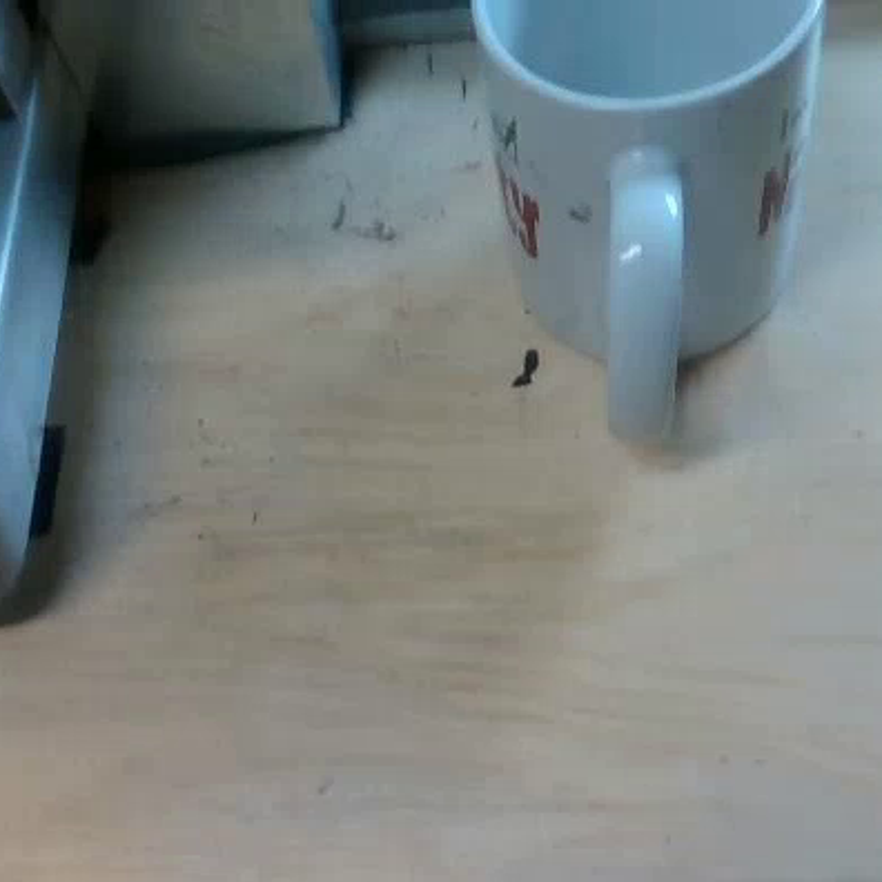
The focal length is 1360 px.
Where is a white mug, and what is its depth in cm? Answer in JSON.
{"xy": [651, 121], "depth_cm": 31.1}
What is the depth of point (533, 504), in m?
0.373
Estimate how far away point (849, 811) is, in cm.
32.2
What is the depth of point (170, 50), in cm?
41.2
